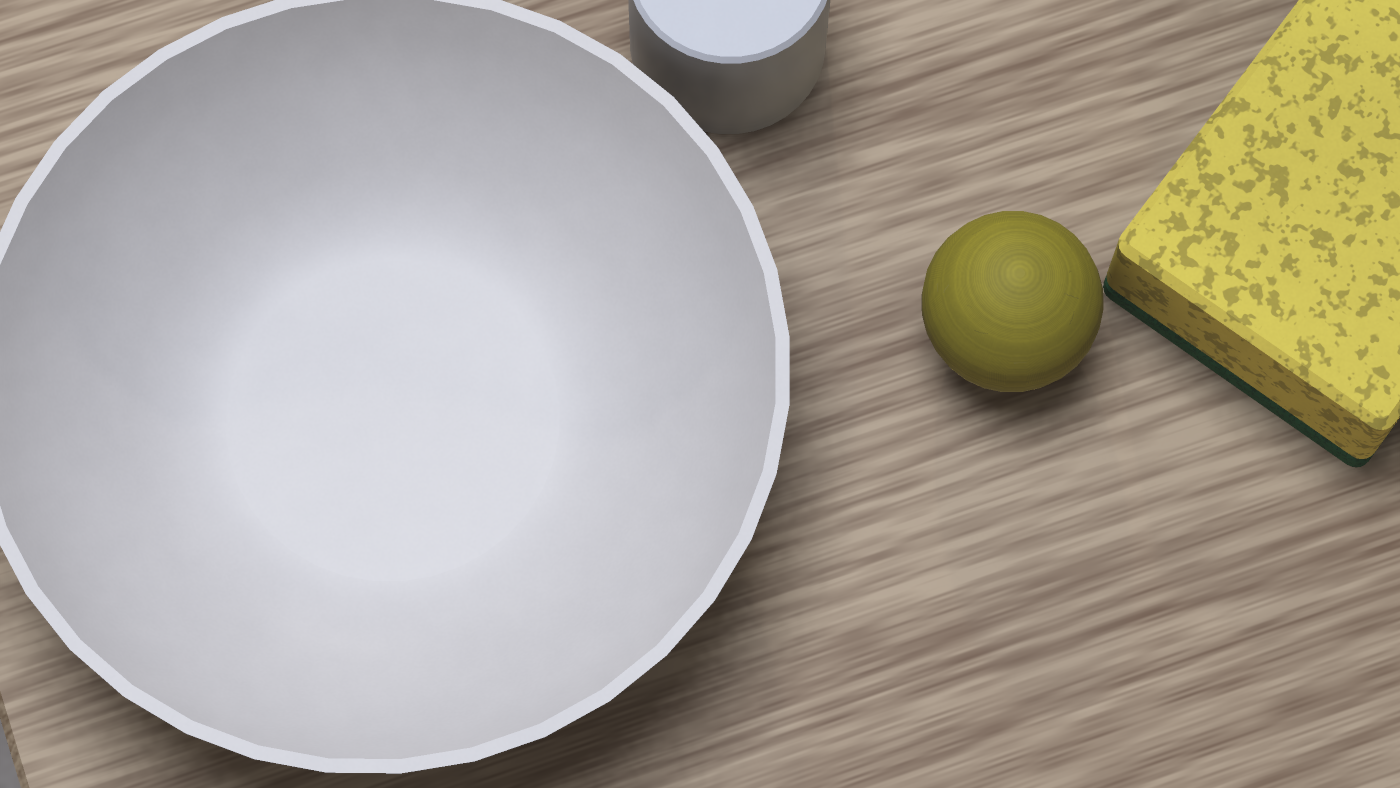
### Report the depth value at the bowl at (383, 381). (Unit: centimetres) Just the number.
82.1

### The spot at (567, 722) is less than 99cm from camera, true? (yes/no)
Yes

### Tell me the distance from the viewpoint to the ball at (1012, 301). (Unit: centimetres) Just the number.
79.0

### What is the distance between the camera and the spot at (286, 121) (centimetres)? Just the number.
82.0

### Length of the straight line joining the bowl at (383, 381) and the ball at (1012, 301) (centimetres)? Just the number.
14.3

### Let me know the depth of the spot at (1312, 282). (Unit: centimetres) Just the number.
79.7

